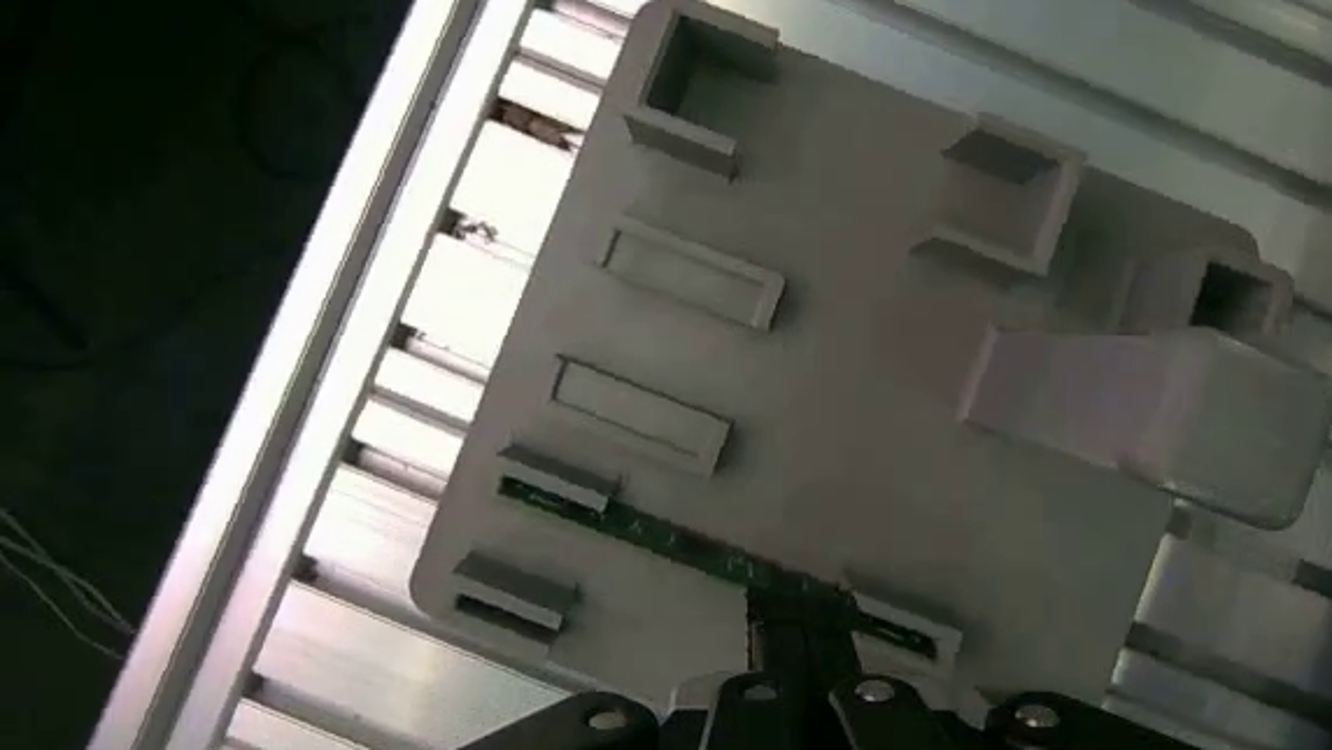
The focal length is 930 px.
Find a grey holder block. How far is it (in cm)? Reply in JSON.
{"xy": [1011, 180], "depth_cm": 29.2}
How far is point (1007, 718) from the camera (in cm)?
11.5
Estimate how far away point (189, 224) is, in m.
1.106
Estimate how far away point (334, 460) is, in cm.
29.4
